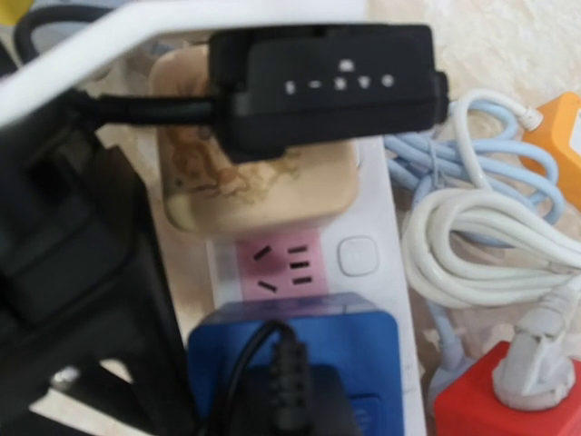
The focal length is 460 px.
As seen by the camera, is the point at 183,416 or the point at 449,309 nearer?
the point at 183,416

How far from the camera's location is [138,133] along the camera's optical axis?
0.22 metres

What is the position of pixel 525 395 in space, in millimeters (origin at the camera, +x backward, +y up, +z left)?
(-166, -71, -96)

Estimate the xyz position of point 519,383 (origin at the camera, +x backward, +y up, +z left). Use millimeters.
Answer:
(-168, -66, -94)

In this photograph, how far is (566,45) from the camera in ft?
1.02

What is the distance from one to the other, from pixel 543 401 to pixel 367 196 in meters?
0.11

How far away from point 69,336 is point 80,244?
0.02m

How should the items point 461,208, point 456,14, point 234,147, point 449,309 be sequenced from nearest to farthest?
point 234,147 < point 461,208 < point 449,309 < point 456,14

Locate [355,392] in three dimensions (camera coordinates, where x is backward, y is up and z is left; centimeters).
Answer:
(-14.0, -5.5, -2.2)

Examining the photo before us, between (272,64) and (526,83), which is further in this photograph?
(526,83)

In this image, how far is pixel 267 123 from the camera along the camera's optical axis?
84 millimetres

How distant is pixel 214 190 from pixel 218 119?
53 mm

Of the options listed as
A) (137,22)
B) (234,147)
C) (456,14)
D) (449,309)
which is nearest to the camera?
(137,22)

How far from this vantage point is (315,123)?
8.7cm

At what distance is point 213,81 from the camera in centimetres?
9.3

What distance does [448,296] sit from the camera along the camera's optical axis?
19.4 cm

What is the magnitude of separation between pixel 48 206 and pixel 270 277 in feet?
0.46

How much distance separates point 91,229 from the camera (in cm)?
6.5

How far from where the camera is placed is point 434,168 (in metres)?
0.22

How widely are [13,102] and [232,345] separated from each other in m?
0.10

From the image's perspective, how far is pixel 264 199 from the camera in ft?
0.46

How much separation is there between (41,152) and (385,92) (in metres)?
0.06

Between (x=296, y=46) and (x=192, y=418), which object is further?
(x=192, y=418)
